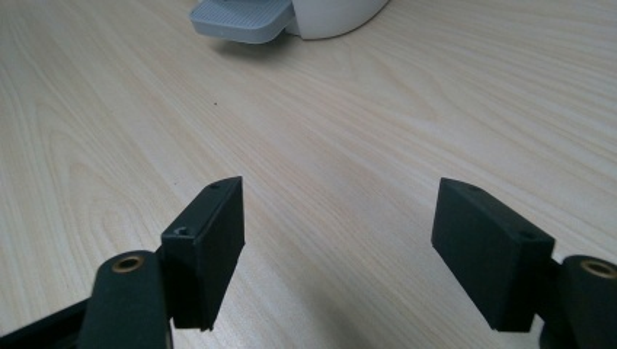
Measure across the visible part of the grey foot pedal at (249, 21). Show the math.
Actual span ~ 6.8 cm
Endpoints: (191, 21), (291, 21)
Span in pixels = 291 - 191 = 100 px
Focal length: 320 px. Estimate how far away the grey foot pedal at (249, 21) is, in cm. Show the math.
Depth = focal length * actual span / span in pixels = 320 * 6.8 / 100 = 21.8 cm
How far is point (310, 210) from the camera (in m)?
0.155
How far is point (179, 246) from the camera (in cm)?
6.6
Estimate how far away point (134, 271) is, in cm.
6.2
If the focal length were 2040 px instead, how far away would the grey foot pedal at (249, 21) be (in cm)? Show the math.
Depth = focal length * actual span / span in pixels = 2040 * 6.8 / 100 = 138.7 cm
